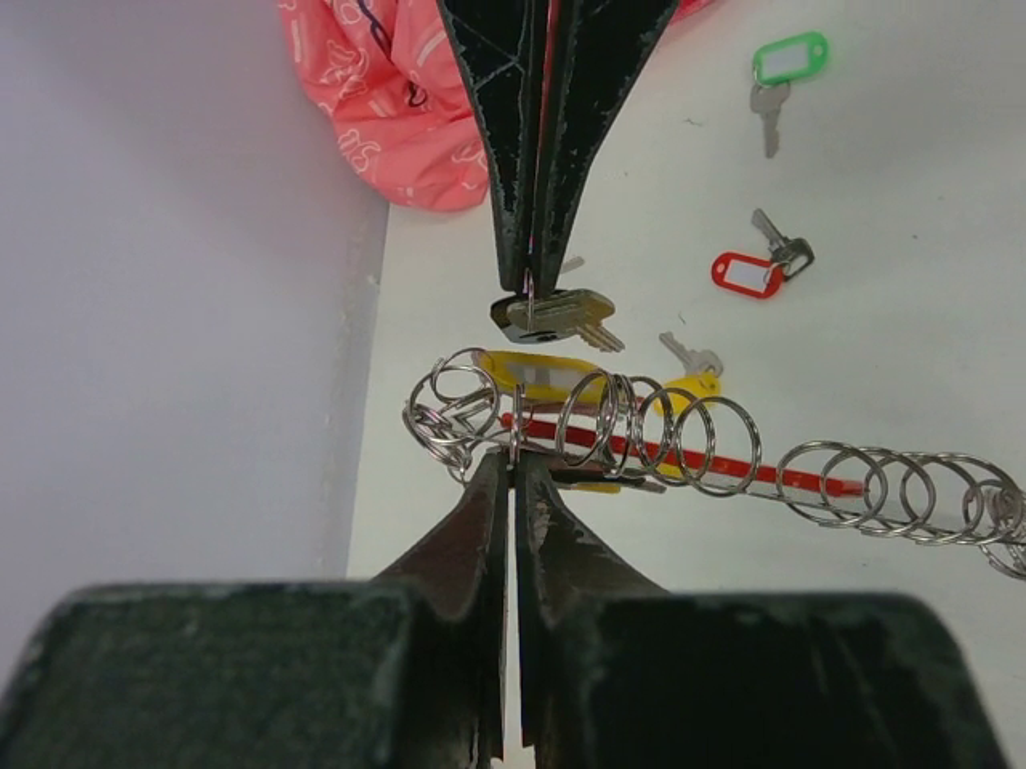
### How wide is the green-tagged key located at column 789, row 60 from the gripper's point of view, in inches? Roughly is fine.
1

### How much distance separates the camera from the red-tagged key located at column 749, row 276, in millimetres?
372

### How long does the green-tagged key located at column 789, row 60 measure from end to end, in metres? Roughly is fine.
0.04

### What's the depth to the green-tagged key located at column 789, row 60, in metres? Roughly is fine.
0.37

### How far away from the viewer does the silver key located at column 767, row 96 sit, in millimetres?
384

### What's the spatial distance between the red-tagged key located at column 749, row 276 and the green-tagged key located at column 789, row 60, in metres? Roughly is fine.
0.13

